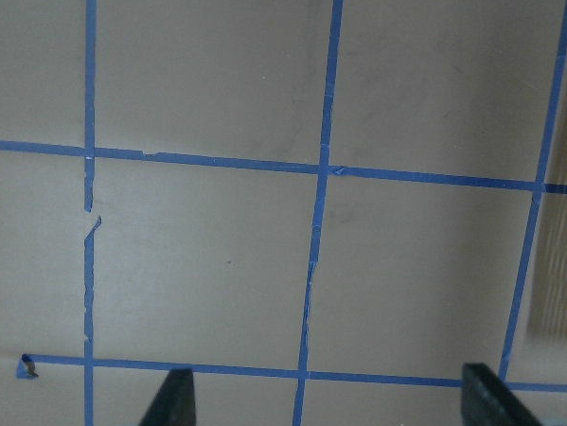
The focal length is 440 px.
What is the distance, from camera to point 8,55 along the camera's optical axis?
44.0 cm

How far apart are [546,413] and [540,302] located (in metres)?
0.146

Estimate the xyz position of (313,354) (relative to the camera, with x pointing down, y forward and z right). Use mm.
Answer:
(164, 505, 35)

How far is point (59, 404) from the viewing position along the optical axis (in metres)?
0.515

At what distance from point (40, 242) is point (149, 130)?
171 mm

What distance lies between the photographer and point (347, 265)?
48.5 cm

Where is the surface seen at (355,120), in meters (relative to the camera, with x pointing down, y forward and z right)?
(-0.096, 0.455, 0.075)

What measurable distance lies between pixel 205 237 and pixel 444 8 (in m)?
0.341

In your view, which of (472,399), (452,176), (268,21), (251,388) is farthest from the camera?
(251,388)

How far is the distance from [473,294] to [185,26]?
0.424 meters

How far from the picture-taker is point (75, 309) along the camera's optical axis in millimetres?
492

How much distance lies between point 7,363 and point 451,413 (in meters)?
0.523

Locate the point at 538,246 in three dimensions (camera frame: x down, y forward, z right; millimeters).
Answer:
(38, 481, 285)

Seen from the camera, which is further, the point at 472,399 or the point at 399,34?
the point at 399,34

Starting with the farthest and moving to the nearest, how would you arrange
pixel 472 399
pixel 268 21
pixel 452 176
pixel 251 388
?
pixel 251 388, pixel 452 176, pixel 268 21, pixel 472 399

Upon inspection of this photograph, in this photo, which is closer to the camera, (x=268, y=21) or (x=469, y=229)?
(x=268, y=21)

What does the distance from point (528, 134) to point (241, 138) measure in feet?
1.000

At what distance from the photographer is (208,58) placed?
0.443m

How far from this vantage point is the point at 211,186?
46.8 cm

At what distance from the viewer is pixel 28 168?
46.2cm

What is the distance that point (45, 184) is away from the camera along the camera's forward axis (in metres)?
0.465

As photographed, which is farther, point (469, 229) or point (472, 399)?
point (469, 229)

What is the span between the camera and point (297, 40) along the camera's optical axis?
44.0 centimetres
